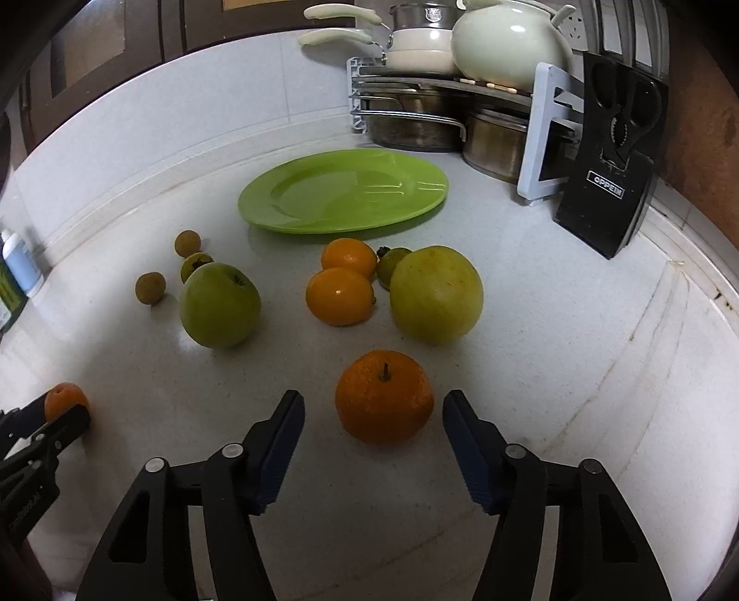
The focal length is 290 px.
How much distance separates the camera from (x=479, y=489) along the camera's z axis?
0.067 m

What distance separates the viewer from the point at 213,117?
1.151 feet

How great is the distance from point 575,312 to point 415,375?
0.146 metres

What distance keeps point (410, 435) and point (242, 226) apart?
0.251m

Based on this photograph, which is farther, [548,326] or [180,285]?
[180,285]

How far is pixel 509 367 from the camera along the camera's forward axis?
145mm

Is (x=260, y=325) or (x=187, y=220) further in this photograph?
(x=187, y=220)

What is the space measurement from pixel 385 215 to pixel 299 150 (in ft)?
1.126

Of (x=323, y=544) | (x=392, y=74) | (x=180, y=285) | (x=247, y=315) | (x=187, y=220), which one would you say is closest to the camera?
(x=323, y=544)

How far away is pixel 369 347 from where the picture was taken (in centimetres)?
15.7

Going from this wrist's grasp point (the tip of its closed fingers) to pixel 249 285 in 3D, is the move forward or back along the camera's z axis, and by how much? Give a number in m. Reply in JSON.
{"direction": "forward", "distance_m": 0.022}

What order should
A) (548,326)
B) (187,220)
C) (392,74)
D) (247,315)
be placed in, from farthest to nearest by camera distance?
(392,74) → (187,220) → (548,326) → (247,315)

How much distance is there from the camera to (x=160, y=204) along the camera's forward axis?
1.120ft

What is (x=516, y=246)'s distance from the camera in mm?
221

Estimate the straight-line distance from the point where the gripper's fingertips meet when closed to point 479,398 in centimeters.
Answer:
5.3

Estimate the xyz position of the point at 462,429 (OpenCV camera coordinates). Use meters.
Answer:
(0.030, 0.038, 0.088)

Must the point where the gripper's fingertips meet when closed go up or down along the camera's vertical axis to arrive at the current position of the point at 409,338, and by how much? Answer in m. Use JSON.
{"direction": "up", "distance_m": 0.025}

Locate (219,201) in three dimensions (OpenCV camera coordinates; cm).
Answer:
(-20.1, -15.2, 30.9)

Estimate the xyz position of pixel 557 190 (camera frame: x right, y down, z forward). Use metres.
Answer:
(0.236, -0.164, 0.283)

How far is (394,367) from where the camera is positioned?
108 mm

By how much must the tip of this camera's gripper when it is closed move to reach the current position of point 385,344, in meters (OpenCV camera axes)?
(0.005, -0.022, 0.029)

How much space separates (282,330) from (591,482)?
6.59 inches

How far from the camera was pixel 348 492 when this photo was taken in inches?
4.18

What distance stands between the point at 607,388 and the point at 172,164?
2.107 feet

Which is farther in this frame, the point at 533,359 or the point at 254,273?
the point at 254,273

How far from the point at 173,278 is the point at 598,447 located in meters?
0.336

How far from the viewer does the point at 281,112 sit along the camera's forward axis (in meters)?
0.413
